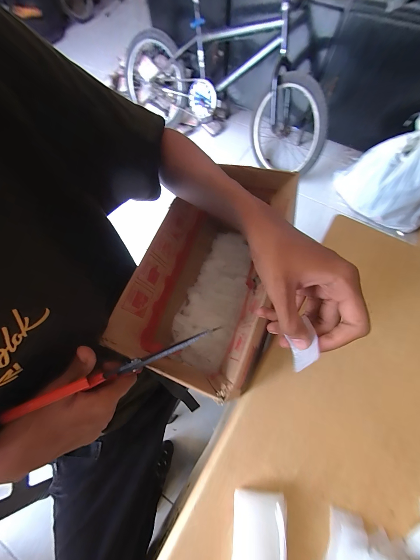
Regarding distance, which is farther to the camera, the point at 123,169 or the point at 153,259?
the point at 153,259

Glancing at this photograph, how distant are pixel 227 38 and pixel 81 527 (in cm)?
183.2

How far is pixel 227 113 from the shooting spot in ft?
5.29

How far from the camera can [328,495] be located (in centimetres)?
24.2

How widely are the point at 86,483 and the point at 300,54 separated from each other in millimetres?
2036

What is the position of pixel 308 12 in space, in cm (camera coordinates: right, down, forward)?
(45.6, -124.2, 104.4)

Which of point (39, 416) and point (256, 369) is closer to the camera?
point (39, 416)

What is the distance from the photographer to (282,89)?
1.13 metres

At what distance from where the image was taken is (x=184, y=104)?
4.550ft

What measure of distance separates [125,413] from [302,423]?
0.31 meters

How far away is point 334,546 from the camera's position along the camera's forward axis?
0.22m

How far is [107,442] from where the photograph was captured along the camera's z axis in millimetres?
409

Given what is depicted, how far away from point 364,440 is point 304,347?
0.622 feet

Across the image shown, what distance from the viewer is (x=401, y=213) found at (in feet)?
3.58

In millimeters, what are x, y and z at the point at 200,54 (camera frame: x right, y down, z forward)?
(-50, -1215, 1215)

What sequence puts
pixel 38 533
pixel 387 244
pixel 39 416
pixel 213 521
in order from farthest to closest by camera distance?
1. pixel 38 533
2. pixel 387 244
3. pixel 213 521
4. pixel 39 416

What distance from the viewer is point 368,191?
113.7 centimetres

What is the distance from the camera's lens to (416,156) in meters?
0.98

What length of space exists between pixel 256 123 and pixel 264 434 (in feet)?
5.26

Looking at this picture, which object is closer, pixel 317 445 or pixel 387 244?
pixel 317 445

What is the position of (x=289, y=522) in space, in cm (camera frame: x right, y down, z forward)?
(8.5, 25.9, 23.4)

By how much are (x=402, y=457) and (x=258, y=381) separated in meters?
0.18

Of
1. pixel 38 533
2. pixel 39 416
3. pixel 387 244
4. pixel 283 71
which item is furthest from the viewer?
pixel 283 71
